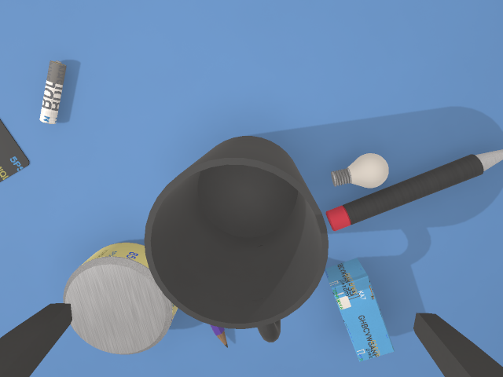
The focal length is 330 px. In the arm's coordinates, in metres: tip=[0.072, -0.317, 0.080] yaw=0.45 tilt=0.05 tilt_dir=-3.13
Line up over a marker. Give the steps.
Marker: at (412, 189)
Going straight down, the gripper lands at: (256, 190)
Error right in the image ≈ 0.113 m
Error up in the image ≈ 0.008 m
Image right, in the arm's axes = (cos(yaw), sin(yaw)) = (cos(0.45), sin(0.45)) = (0.900, 0.435)
Image up, in the arm's axes = (-sin(yaw), cos(yaw)) = (-0.435, 0.900)
Move = error right × image right + error up × image up = 0.113 × (0.900, 0.435) + 0.008 × (-0.435, 0.900) = (0.098, 0.056) m
Target = tip + move = (0.072, -0.317) + (0.098, 0.056) = (0.170, -0.261) m
Length of the move = √(0.098² + 0.056²) = 0.113 m
Lined up to begin with (within 0.02 m)? 0.113 ≥ 0.02, so no
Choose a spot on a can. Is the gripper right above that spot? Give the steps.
Can: at (118, 301)
Going straight down, the gripper lands at: (256, 190)
Error right in the image ≈ -0.100 m
Error up in the image ≈ -0.082 m
Image right, in the arm's axes = (cos(yaw), sin(yaw)) = (cos(0.45), sin(0.45)) = (0.900, 0.435)
Image up, in the arm's axes = (-sin(yaw), cos(yaw)) = (-0.435, 0.900)
Move = error right × image right + error up × image up = -0.100 × (0.900, 0.435) + (-0.082) × (-0.435, 0.900) = (-0.054, -0.117) m
Target = tip + move = (0.072, -0.317) + (-0.054, -0.117) = (0.018, -0.434) m
Length of the move = √((-0.054)² + (-0.117)²) = 0.129 m
Lined up (within 0.02 m)? 0.129 ≥ 0.02, so no
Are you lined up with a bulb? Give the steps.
Bulb: at (363, 172)
Going straight down, the gripper lands at: (256, 190)
Error right in the image ≈ 0.074 m
Error up in the image ≈ 0.021 m
Image right, in the arm's axes = (cos(yaw), sin(yaw)) = (cos(0.45), sin(0.45)) = (0.900, 0.435)
Image up, in the arm's axes = (-sin(yaw), cos(yaw)) = (-0.435, 0.900)
Move = error right × image right + error up × image up = 0.074 × (0.900, 0.435) + 0.021 × (-0.435, 0.900) = (0.057, 0.051) m
Target = tip + move = (0.072, -0.317) + (0.057, 0.051) = (0.129, -0.266) m
Length of the move = √(0.057² + 0.051²) = 0.076 m
Lined up (within 0.02 m)? 0.076 ≥ 0.02, so no
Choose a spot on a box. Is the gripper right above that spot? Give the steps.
Box: at (359, 309)
Going straight down, the gripper lands at: (256, 190)
Error right in the image ≈ 0.080 m
Error up in the image ≈ -0.082 m
Image right, in the arm's axes = (cos(yaw), sin(yaw)) = (cos(0.45), sin(0.45)) = (0.900, 0.435)
Image up, in the arm's axes = (-sin(yaw), cos(yaw)) = (-0.435, 0.900)
Move = error right × image right + error up × image up = 0.080 × (0.900, 0.435) + (-0.082) × (-0.435, 0.900) = (0.108, -0.039) m
Target = tip + move = (0.072, -0.317) + (0.108, -0.039) = (0.180, -0.356) m
Length of the move = √(0.108² + (-0.039)²) = 0.115 m
Lined up (within 0.02 m)? 0.115 ≥ 0.02, so no
